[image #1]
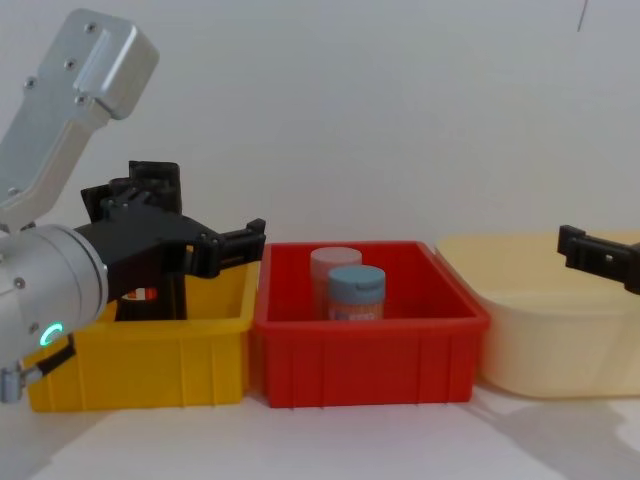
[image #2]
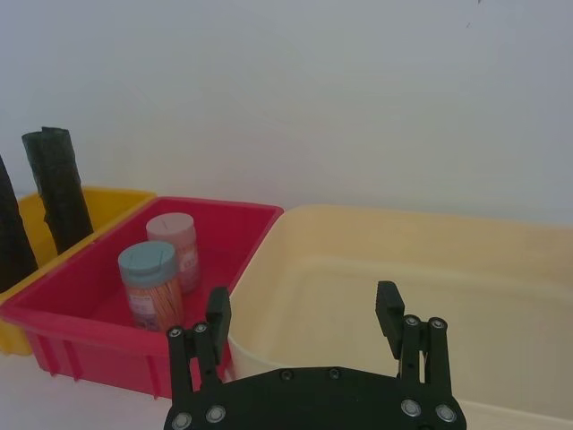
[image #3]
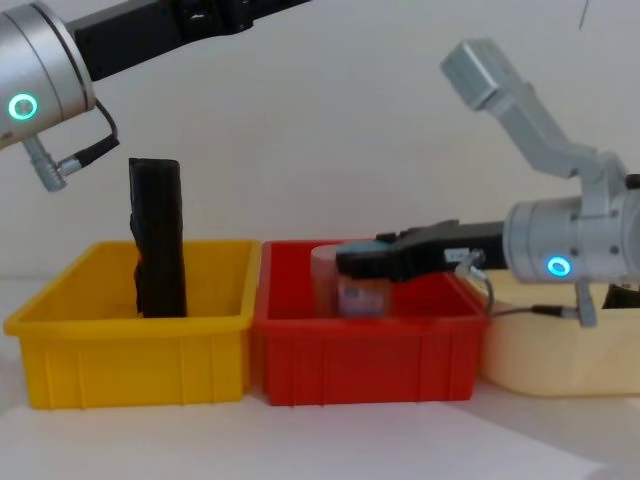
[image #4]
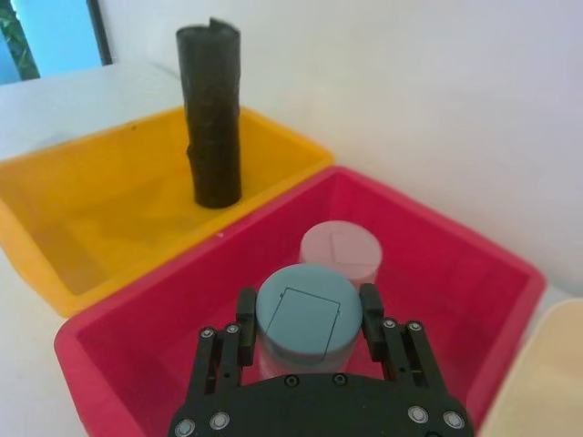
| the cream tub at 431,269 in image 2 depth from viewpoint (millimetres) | 433 |
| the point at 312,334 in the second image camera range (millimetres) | 345 |
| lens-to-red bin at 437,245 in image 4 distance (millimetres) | 271 |
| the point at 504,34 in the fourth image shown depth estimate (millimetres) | 269 |
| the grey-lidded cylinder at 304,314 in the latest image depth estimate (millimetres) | 156 |
